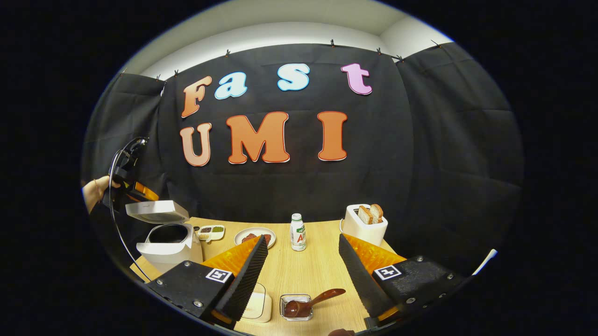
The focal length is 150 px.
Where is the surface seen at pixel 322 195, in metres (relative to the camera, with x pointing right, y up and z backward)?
(0.134, -0.169, -0.874)

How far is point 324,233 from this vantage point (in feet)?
2.172

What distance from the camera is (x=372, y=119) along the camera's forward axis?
0.782 metres

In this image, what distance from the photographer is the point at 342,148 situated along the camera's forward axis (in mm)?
818

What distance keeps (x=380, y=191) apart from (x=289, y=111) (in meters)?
0.788

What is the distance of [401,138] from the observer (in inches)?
31.32

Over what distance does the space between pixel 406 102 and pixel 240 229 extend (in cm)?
142.1

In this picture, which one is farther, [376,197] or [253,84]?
[376,197]

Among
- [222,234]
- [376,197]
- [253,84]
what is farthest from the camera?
[376,197]

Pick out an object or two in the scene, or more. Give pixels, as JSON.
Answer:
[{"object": "spoon", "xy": [311, 303]}]

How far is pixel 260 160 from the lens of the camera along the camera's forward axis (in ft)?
2.709

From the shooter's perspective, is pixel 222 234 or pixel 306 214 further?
pixel 306 214

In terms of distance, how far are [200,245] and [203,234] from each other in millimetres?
186

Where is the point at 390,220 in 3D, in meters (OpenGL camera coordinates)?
(0.668, -0.418, -0.903)

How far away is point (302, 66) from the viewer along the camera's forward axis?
71.2cm

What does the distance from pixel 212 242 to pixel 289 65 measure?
1229 millimetres

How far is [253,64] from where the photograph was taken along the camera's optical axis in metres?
0.699

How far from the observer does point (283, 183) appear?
0.855m
